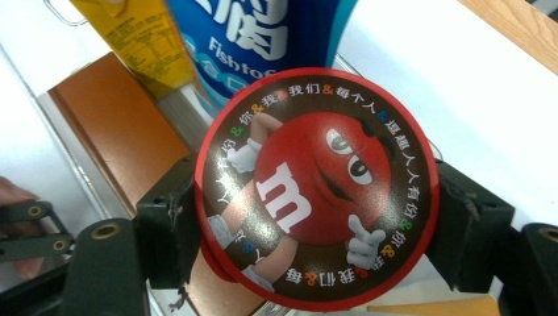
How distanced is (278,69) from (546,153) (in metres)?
0.25

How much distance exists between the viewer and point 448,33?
26.7 centimetres

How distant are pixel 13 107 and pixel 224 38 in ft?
0.82

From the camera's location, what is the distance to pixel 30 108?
0.25 metres

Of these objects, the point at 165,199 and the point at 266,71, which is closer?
the point at 165,199

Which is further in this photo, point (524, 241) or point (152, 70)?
point (152, 70)

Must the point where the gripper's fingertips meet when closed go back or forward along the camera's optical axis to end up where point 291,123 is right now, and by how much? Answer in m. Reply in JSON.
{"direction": "back", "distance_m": 0.029}

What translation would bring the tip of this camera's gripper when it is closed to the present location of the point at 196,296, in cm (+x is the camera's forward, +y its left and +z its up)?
(3.1, 5.0, -6.4)

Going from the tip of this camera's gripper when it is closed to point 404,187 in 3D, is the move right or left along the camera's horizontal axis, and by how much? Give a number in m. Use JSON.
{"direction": "right", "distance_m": 0.026}

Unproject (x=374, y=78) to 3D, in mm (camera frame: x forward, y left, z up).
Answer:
(253, -85, 70)

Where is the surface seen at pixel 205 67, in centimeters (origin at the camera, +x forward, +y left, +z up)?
(13.9, 3.5, 4.4)

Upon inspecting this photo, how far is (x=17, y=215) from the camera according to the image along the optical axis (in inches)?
5.73

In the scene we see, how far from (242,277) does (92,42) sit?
28.7cm

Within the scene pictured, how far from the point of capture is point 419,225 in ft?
0.26

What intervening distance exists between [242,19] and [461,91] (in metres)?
0.23

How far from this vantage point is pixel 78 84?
0.18 meters

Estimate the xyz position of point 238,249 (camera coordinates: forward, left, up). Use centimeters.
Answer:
(7.8, 1.1, -2.5)

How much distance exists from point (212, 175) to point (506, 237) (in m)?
0.07

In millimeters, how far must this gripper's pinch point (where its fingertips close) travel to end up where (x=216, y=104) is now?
85

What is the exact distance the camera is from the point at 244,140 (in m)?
0.08

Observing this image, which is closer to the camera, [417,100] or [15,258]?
[15,258]

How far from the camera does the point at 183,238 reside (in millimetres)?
73

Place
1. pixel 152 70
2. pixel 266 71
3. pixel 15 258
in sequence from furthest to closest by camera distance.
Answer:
pixel 152 70 → pixel 15 258 → pixel 266 71

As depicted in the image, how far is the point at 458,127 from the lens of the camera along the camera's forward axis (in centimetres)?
23.8

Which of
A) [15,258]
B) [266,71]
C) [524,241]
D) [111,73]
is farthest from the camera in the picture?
[111,73]

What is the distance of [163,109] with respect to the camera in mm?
243

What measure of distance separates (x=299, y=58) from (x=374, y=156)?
0.05 meters
